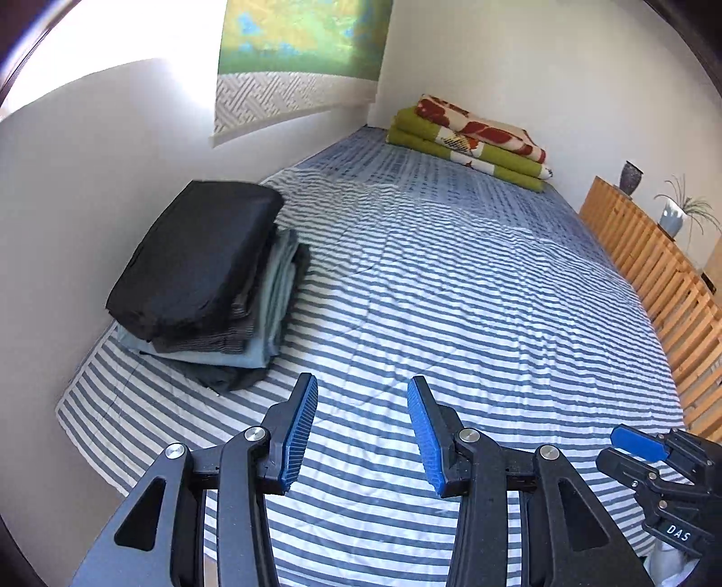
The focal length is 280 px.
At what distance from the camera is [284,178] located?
789 millimetres

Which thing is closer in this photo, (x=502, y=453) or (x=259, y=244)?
(x=502, y=453)

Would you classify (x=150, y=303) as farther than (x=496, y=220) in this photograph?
No

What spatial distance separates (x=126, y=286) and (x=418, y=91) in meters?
1.825

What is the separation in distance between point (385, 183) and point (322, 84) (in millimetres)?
429

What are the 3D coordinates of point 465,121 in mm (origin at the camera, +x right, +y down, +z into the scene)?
(523, -937, 1093)

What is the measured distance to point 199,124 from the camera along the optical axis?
0.376 m

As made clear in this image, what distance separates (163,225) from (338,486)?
1.382 feet

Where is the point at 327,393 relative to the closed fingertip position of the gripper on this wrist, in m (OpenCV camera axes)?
(-0.041, 0.073, 0.212)

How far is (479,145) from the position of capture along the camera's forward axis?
1.134 m

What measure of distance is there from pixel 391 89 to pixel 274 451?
6.315 ft

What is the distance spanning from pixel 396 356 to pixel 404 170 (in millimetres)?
862

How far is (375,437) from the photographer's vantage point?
311 mm

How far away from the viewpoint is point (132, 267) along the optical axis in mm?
282

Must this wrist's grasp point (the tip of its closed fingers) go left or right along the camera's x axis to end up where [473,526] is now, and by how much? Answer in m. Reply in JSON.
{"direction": "right", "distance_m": 0.025}

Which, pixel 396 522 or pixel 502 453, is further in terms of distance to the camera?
pixel 396 522

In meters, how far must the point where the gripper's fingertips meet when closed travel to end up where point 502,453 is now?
0.078

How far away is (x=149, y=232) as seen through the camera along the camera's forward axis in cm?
31.3

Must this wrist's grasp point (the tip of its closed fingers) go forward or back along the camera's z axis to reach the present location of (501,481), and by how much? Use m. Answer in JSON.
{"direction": "back", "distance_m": 0.076}

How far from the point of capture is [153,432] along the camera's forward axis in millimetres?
260

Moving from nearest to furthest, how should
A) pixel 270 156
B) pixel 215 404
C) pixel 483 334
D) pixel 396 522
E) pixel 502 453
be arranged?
pixel 502 453 < pixel 396 522 < pixel 215 404 < pixel 483 334 < pixel 270 156

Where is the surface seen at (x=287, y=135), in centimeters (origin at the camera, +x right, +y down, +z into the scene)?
(-23.0, -54.8, 73.8)

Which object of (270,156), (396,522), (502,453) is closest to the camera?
(502,453)

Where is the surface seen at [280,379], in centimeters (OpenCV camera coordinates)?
(-10.6, 9.2, 35.0)

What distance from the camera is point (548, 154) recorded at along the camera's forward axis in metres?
1.344

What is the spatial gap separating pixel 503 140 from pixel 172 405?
1.595m

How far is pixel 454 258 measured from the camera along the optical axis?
57.8 cm
